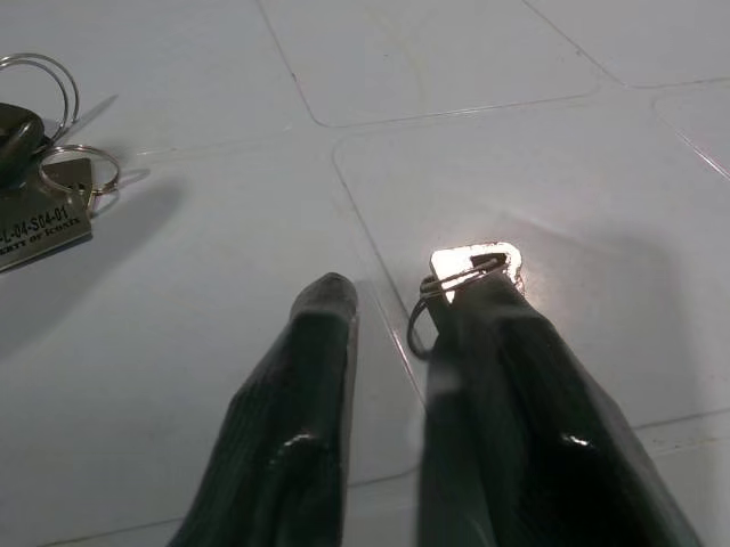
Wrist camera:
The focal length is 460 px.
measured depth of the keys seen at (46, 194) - 12 cm
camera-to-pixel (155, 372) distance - 10 cm
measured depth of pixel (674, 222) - 13 cm
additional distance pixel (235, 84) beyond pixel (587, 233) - 3 cm
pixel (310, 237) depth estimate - 12 cm
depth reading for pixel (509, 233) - 13 cm
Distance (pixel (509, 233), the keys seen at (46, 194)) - 13 cm
